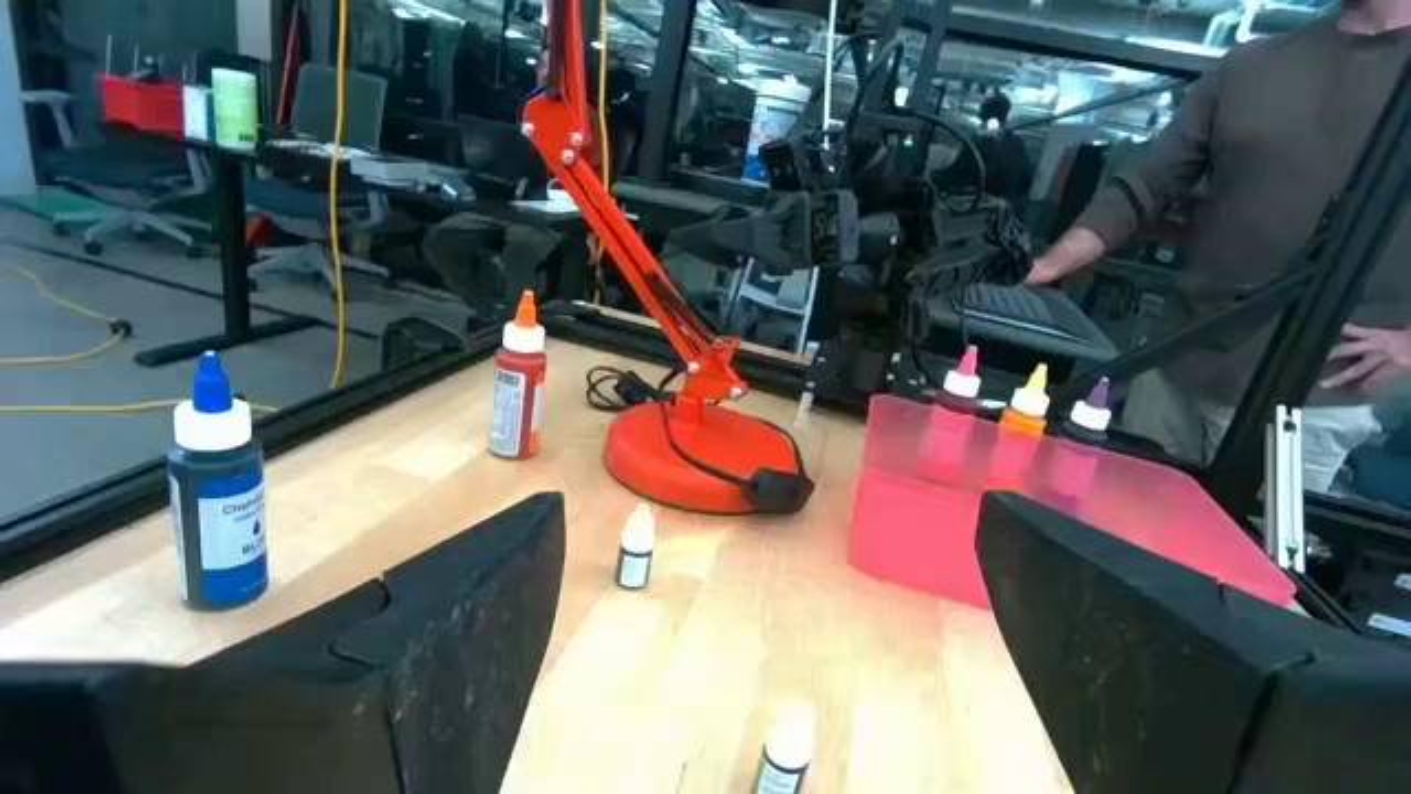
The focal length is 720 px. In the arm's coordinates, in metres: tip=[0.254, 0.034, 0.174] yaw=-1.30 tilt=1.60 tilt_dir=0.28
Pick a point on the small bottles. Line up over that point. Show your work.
Small bottles: at (636, 548)
Spot straight below the gripper: below the image
Gap right in the image ≈ -0.023 m
Gap up in the image ≈ 0.256 m
Image right, in the arm's axes = (cos(yaw), sin(yaw)) = (cos(-1.30), sin(-1.30)) = (0.267, -0.964)
Image up, in the arm's axes = (-sin(yaw), cos(yaw)) = (0.964, 0.267)
Move = gap right × image right + gap up × image up = -0.023 × (0.267, -0.964) + 0.256 × (0.964, 0.267) = (0.241, 0.091) m
Target = tip + move = (0.254, 0.034) + (0.241, 0.091) = (0.495, 0.125) m
Distance to move = √(0.241² + 0.091²) = 0.258 m
Lined up before the move (within 0.02 m)? 0.258 ≥ 0.02, so no
